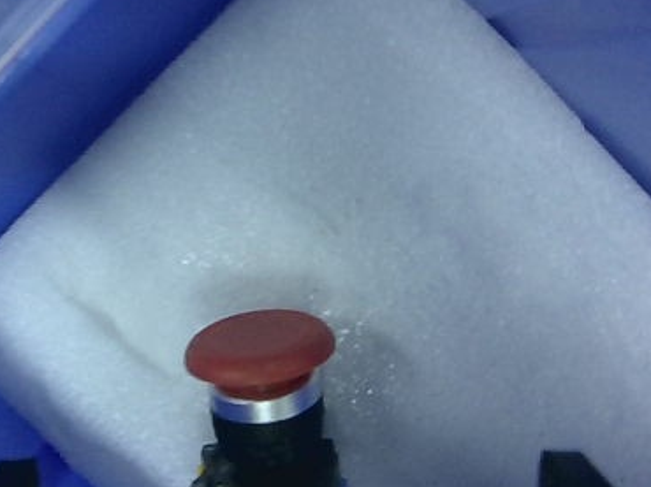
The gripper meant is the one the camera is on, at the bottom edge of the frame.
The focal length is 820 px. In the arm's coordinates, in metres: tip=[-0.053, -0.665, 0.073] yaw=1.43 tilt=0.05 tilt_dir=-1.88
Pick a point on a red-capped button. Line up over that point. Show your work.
Red-capped button: at (259, 356)
Where the gripper would land: (280, 435)
Offset right in the image ≈ -0.005 m
Offset up in the image ≈ 0.018 m
Image right, in the arm's axes = (cos(yaw), sin(yaw)) = (cos(1.43), sin(1.43)) = (0.140, 0.990)
Image up, in the arm's axes = (-sin(yaw), cos(yaw)) = (-0.990, 0.140)
Move = offset right * image right + offset up * image up = -0.005 * (0.140, 0.990) + 0.018 * (-0.990, 0.140) = (-0.019, -0.002) m
Target = tip + move = (-0.053, -0.665) + (-0.019, -0.002) = (-0.072, -0.667) m
Length of the move = sqrt((-0.019)^2 + (-0.002)^2) = 0.019 m
Lined up before moving (within 0.02 m)? 0.019 < 0.02, so yes
